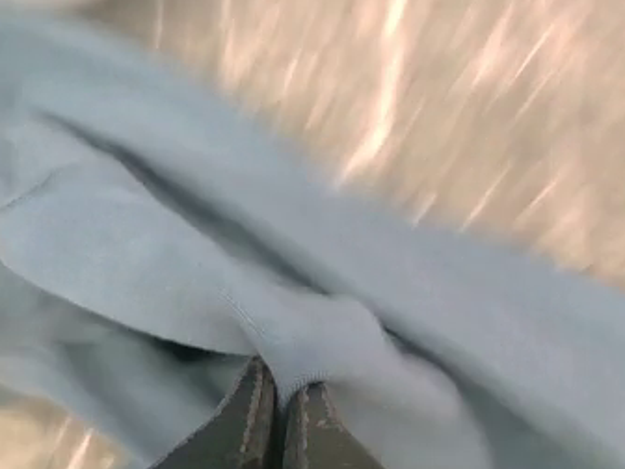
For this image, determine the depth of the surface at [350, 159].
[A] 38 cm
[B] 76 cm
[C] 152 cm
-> [A]
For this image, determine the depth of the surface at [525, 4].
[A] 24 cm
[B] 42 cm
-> [B]
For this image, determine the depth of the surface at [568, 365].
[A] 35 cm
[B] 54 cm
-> [A]
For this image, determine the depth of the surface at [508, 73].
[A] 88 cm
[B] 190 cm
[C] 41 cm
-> [C]
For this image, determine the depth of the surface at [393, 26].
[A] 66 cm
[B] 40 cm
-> [B]
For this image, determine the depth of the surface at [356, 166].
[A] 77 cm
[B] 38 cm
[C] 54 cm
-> [B]
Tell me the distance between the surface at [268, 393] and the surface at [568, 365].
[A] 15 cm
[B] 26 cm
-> [B]
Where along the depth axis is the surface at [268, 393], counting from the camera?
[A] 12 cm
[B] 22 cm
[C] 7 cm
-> [A]
